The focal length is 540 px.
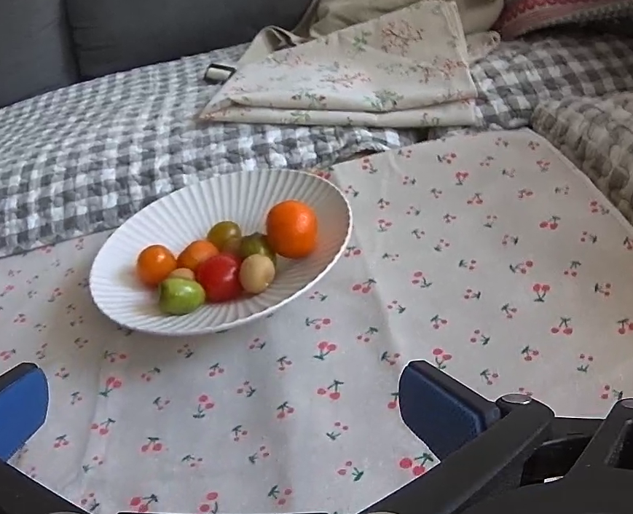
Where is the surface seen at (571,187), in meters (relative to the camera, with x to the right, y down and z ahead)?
(0.213, -0.054, 0.414)

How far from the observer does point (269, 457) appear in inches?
11.73

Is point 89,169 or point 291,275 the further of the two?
point 89,169

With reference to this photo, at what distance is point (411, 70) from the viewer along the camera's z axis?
609 mm

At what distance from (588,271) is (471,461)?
0.325 metres

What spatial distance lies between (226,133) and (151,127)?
11.3 cm

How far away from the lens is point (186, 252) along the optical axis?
0.430 meters

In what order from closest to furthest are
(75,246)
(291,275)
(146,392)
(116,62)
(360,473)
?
(360,473) → (146,392) → (291,275) → (75,246) → (116,62)

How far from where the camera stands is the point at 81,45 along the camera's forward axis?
955 millimetres

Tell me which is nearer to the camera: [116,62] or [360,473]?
[360,473]

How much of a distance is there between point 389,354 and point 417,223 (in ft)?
0.469

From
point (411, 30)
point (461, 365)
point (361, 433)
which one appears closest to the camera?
point (361, 433)

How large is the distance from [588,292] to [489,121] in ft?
0.858

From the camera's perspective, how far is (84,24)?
3.057 ft

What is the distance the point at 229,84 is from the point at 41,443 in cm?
47.6

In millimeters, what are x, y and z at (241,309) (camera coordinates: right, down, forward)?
(-51, 36, 373)

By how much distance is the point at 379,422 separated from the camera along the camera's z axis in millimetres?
305

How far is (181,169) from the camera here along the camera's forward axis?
55.6 cm

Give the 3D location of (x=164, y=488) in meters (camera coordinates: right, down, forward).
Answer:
(-0.084, 0.136, 0.288)

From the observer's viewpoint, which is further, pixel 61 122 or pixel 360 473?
pixel 61 122

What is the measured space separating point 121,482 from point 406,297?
22.9 cm

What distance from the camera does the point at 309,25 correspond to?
2.891ft

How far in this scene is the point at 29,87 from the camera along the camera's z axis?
0.942m
